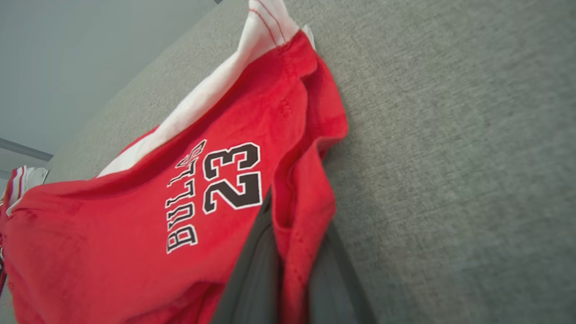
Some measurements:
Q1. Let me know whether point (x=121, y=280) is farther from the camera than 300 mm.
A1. No

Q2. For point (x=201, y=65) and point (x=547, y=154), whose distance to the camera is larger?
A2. Point (x=201, y=65)

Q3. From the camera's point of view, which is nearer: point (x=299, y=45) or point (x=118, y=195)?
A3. Point (x=299, y=45)

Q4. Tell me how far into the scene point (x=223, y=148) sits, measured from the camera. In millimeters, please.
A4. 115 mm

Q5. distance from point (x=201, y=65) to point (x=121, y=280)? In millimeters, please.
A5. 165 mm

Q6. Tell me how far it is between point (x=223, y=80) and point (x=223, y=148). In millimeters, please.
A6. 35 mm

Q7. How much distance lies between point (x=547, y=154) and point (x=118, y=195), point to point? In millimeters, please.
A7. 208 mm

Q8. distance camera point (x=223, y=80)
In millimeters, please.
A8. 118 mm

